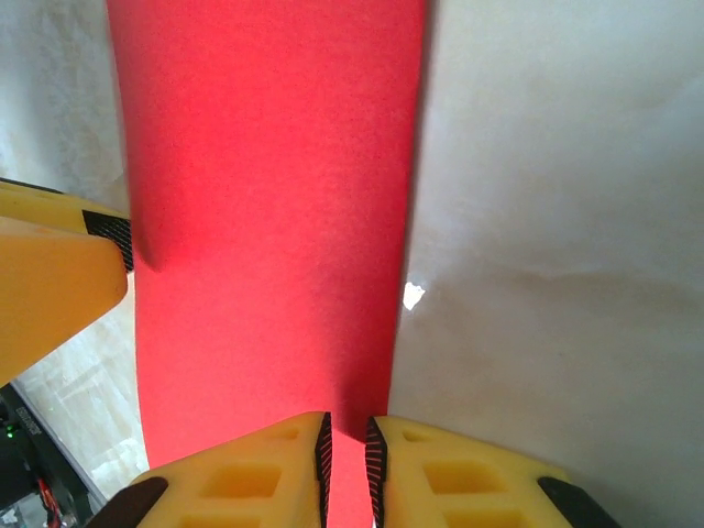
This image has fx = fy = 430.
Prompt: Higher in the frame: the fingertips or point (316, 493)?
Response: the fingertips

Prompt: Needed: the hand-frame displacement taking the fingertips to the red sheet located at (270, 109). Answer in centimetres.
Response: 1.6 left; 6.4 up; 2.0 forward

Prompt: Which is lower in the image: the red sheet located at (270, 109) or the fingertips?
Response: the fingertips

